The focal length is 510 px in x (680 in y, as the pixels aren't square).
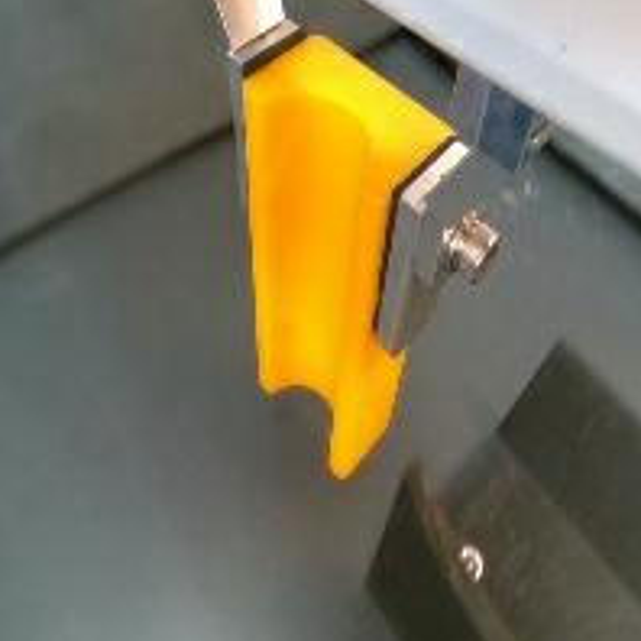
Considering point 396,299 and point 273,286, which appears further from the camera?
point 273,286

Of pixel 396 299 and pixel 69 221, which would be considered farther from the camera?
pixel 69 221

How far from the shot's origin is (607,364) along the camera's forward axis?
25.4 cm

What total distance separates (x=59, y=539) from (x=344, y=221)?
15.0cm

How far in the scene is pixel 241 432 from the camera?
223mm

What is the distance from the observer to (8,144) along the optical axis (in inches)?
9.96

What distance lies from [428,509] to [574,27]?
0.322 feet

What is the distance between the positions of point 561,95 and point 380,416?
0.385ft

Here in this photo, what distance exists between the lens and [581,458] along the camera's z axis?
20.4cm

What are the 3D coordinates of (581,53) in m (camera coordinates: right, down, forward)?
(0.033, -0.026, 0.067)

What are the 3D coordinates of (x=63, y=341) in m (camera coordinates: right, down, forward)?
(-0.124, 0.008, 0.239)

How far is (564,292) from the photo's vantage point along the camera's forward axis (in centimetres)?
27.5

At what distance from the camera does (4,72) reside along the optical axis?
9.86 inches

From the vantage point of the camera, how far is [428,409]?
0.772ft

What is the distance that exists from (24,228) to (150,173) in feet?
0.238

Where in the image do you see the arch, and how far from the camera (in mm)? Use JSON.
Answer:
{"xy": [322, 244], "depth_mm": 149}

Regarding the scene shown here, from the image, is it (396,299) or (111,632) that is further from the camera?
(111,632)

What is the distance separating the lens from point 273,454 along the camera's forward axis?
21.8 cm
